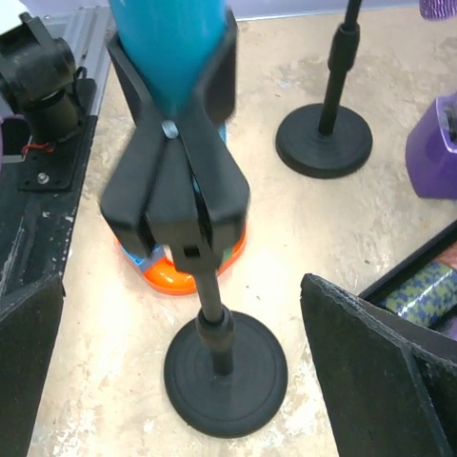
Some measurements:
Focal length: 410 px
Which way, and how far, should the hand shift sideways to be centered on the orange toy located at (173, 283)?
7 mm to the left
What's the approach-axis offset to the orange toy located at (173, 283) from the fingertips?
~164 mm
